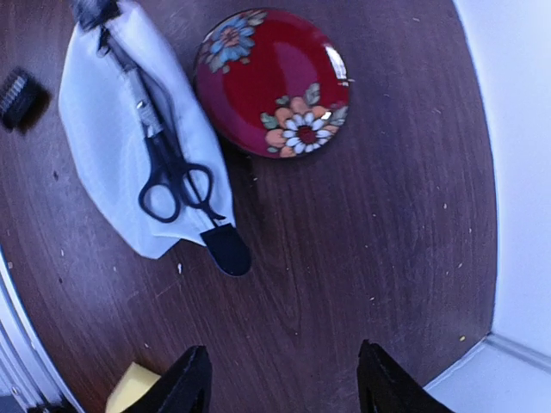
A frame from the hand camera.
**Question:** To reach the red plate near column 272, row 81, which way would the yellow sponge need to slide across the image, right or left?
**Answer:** right

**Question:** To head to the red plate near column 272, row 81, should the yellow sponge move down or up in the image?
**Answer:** up

